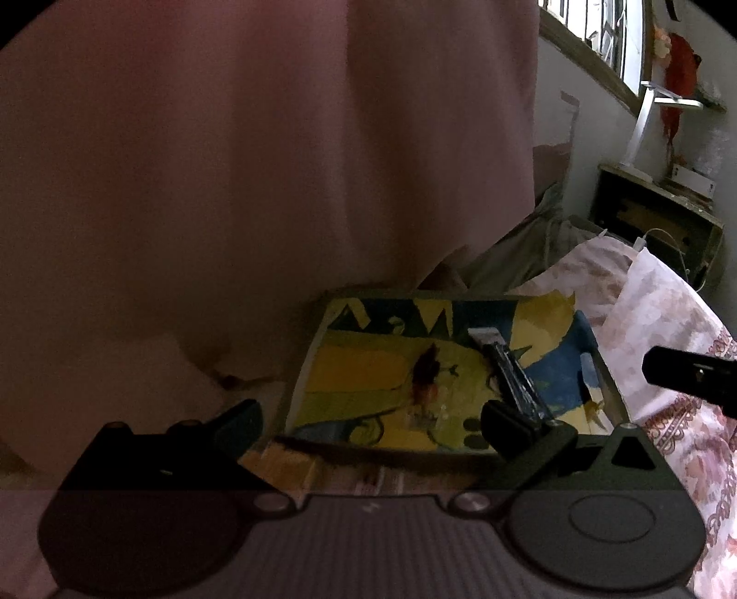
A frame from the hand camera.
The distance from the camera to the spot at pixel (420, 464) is 27.5 centimeters.
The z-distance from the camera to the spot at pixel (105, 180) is 22.9 centimeters.
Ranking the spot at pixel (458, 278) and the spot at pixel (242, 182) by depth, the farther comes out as the spot at pixel (458, 278).
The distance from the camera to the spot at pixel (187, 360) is 30.0 centimeters.
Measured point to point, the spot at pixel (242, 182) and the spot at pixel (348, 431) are 27.1 centimeters apart.
